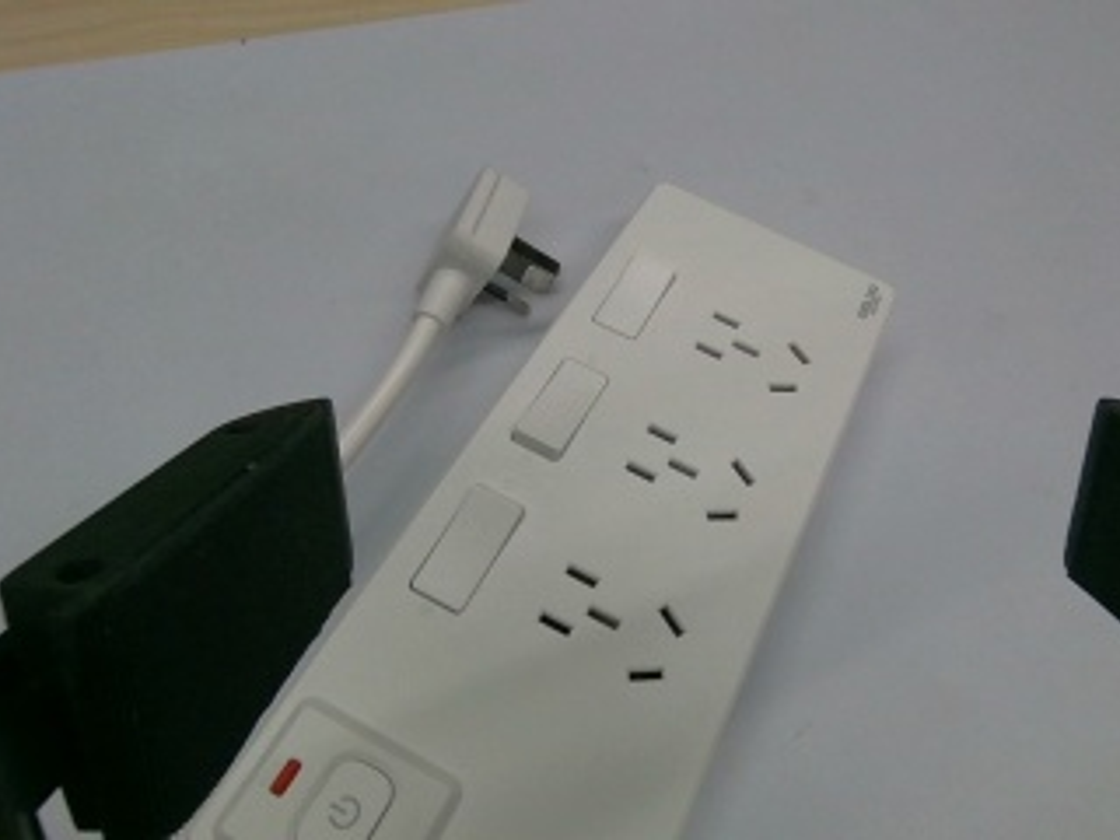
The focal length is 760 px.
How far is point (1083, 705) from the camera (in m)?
0.20
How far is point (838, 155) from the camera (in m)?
0.30
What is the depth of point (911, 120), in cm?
32.0
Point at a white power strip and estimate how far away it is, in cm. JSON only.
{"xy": [505, 708], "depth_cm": 16.1}
